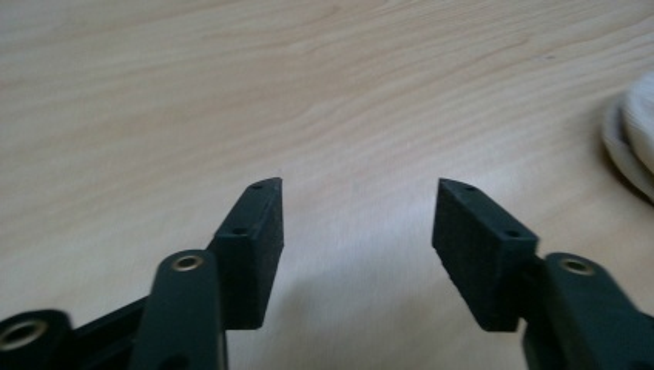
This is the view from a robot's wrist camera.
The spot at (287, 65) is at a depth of 200 millimetres.
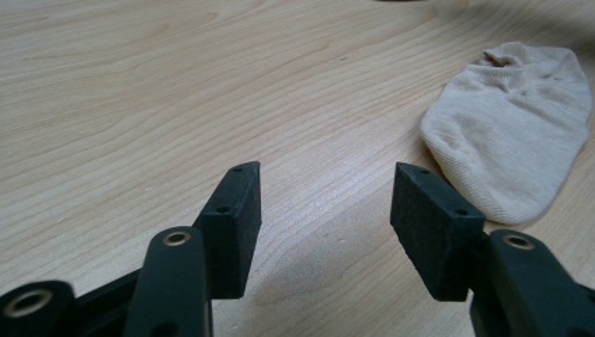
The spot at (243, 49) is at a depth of 229 millimetres.
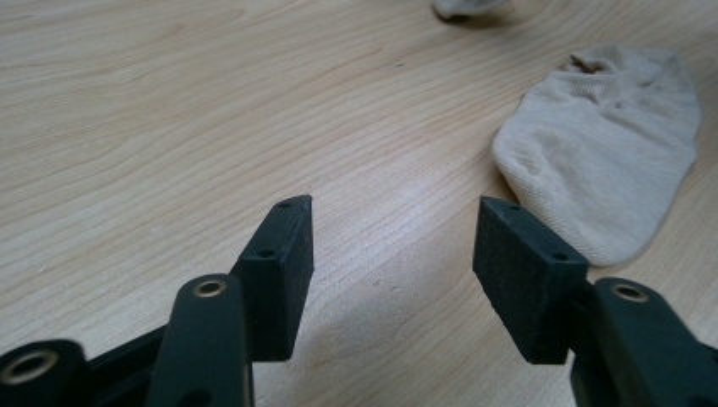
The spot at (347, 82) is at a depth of 210 millimetres.
